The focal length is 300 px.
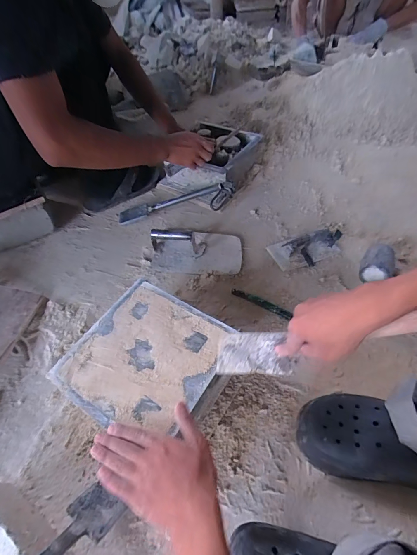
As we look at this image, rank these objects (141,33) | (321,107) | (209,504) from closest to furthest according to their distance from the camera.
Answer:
(209,504) < (321,107) < (141,33)

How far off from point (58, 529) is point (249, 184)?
90.7 cm

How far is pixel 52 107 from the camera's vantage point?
517mm

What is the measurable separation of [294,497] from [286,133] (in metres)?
1.116

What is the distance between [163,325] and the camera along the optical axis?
516mm

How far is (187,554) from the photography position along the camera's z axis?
0.276 m

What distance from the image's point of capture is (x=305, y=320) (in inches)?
14.16

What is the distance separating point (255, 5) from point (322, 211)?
1.807 m

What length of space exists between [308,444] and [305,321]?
0.219 metres

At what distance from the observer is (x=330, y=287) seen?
723mm

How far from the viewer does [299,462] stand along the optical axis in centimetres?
48.6

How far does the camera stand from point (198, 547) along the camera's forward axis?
27.4 centimetres

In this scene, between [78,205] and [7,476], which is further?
[78,205]

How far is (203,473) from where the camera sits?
33.8 centimetres

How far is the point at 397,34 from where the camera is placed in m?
1.823

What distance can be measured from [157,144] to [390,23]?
5.574 ft

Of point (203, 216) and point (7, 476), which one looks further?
point (203, 216)

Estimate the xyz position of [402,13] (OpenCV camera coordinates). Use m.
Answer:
(0.974, -1.327, 1.510)

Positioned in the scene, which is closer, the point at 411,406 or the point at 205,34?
the point at 411,406

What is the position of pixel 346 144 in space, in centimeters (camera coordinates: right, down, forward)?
(50.1, -48.4, 109.3)

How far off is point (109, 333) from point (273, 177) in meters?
0.737

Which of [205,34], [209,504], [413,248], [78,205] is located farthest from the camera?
[205,34]

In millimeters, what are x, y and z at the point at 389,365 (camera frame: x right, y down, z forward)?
(347, 170, 578)
